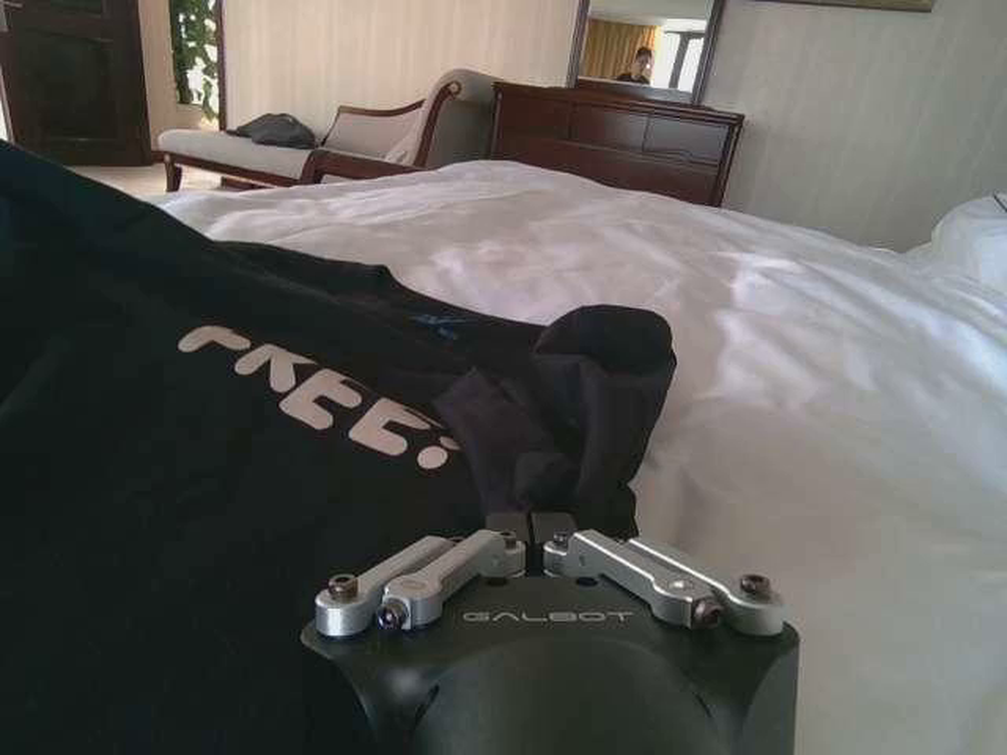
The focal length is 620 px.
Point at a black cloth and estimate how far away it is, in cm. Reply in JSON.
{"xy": [277, 129], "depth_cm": 344.7}
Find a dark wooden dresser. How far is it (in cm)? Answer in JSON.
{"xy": [645, 145], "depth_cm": 280.6}
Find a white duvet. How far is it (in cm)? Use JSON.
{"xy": [826, 456], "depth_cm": 34.8}
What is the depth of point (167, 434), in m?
0.274
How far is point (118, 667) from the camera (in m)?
0.184
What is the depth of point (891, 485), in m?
0.324
